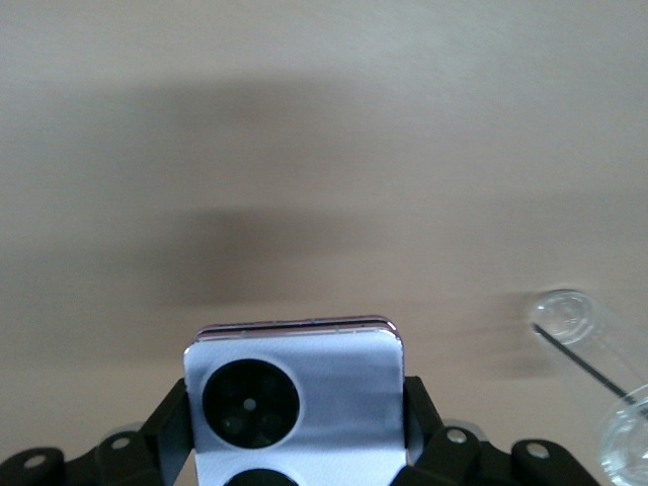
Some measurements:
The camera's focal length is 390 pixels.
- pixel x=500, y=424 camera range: 43 centimeters
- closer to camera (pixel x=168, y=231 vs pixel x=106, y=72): pixel x=106, y=72
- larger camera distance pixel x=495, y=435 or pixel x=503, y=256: pixel x=495, y=435
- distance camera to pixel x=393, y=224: 34 centimeters
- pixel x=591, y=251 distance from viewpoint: 35 centimeters
